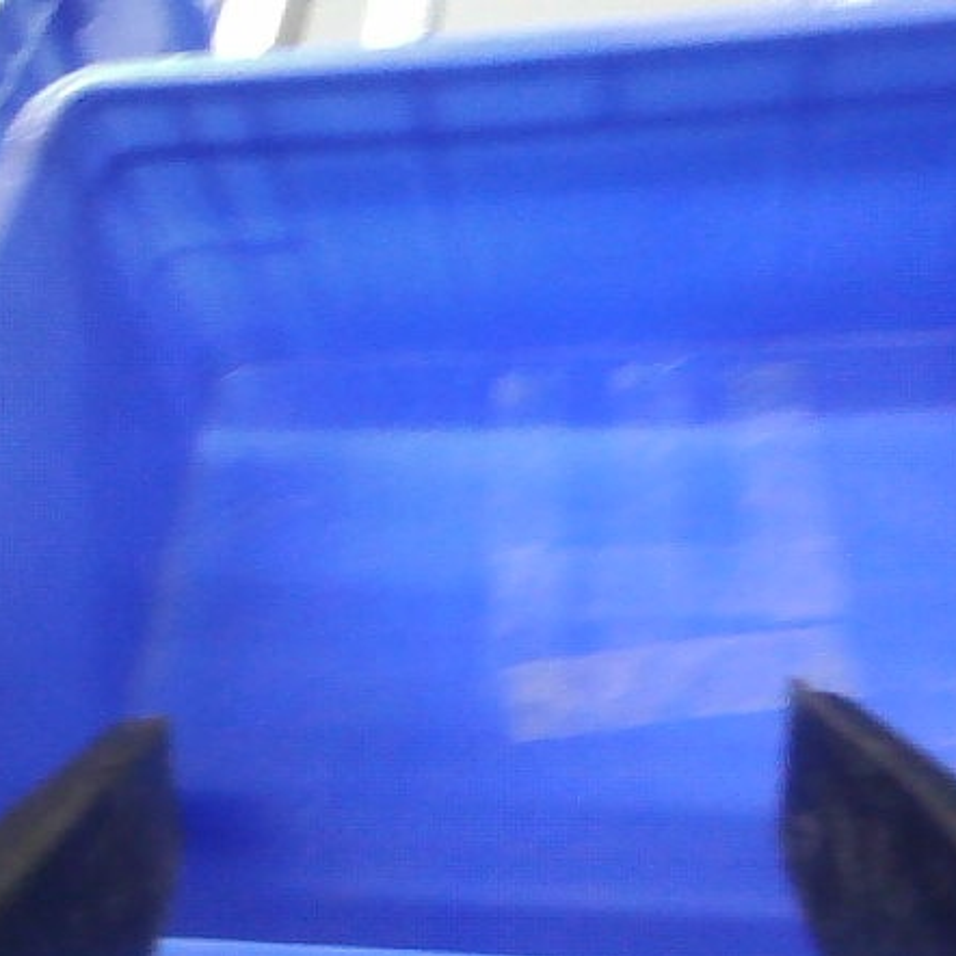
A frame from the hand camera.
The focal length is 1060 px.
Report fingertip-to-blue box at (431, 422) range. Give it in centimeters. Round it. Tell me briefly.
approx 38 cm
